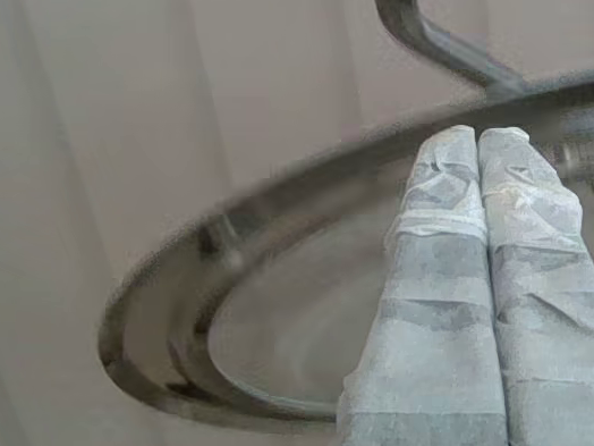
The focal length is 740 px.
Q: When you look at this picture and think about how far things are from the camera, which would you say is nearer, point (10, 24) or point (56, 388)?
A: point (10, 24)
Q: please estimate depth for point (11, 330)
(in millimetres) Roughly is fine.
A: around 429 mm
Q: Report the depth value at point (100, 246). (in millimetres) Roughly is fine.
A: around 409 mm
Q: Quick one: depth of point (30, 213) (millimetres)? Roughly is fine.
A: around 401 mm
Q: What distance separates point (100, 246) from point (56, 388) (millimetres)? Roughly is fine.
A: around 95 mm
Q: Please tell me the depth of point (147, 64) as seen from the camera. (in millimetres) Roughly is fine.
A: around 370 mm
Q: Need depth of point (202, 142) from the camera. (in millimetres) Roughly is fine.
A: around 387 mm
